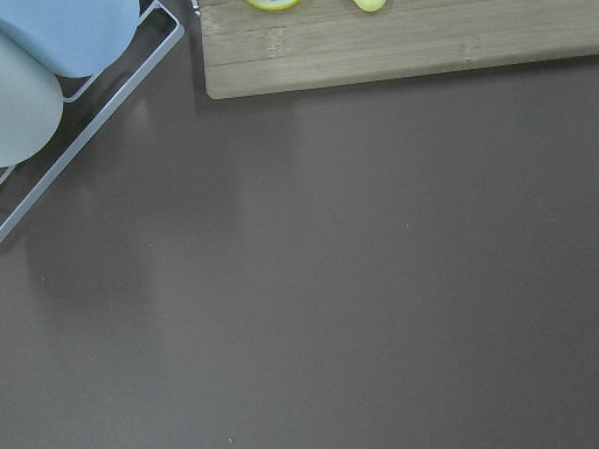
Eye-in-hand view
What's the z-distance of the mug rack at 84,139 from the camera in cm? Leave out the unit. 40.9
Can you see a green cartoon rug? No
